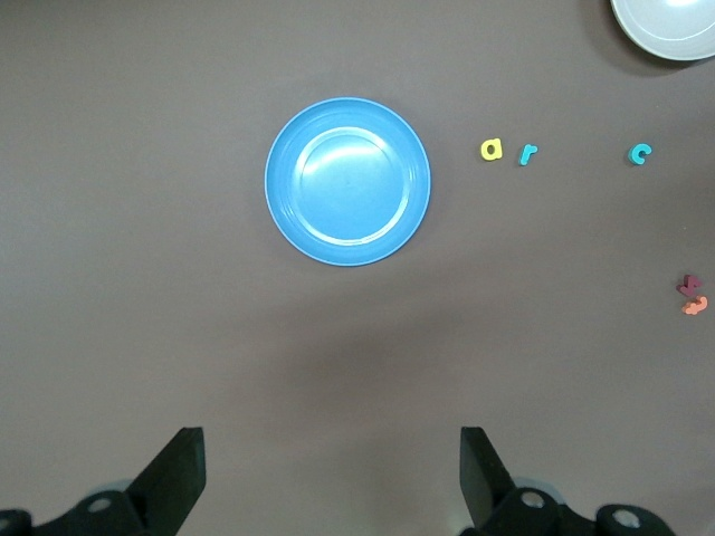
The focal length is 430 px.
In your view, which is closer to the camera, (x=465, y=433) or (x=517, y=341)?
(x=465, y=433)

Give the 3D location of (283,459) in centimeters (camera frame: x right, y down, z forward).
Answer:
(-10.9, 26.1, 60.4)

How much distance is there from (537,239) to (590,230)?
0.228 ft

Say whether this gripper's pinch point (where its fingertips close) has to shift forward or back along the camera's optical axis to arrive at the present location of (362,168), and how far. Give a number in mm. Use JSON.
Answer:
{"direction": "forward", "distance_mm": 364}

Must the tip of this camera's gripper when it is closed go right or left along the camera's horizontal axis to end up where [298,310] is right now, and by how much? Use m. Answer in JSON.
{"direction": "left", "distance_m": 0.071}

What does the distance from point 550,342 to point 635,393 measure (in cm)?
14.9

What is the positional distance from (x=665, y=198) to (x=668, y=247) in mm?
65

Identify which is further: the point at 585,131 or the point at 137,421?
the point at 137,421

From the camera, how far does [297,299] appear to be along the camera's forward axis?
56.3cm

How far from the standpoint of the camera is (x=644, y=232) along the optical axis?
0.559m

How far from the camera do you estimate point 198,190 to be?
0.535 metres

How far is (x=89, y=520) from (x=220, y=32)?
1.762ft

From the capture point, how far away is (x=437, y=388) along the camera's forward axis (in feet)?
1.934

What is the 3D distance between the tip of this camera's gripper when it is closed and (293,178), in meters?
0.408

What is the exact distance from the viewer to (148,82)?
0.510 meters

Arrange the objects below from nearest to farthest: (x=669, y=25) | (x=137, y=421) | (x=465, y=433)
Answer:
(x=465, y=433)
(x=669, y=25)
(x=137, y=421)

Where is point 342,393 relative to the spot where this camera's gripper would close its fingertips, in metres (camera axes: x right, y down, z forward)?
(-0.015, 0.102, 0.424)

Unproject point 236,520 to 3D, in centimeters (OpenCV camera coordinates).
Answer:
(-18.0, 35.8, 62.0)

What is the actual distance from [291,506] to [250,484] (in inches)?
2.63

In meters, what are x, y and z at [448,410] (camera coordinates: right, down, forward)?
(0.121, 0.190, 0.596)

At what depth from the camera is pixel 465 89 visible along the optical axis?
0.521 metres

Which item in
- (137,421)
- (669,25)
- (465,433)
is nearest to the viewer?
(465,433)

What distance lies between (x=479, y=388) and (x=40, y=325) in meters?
0.589

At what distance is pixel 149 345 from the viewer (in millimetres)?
570

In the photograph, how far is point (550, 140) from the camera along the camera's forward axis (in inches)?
21.06

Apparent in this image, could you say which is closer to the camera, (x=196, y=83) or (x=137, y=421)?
(x=196, y=83)

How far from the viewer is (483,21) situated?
50.8cm
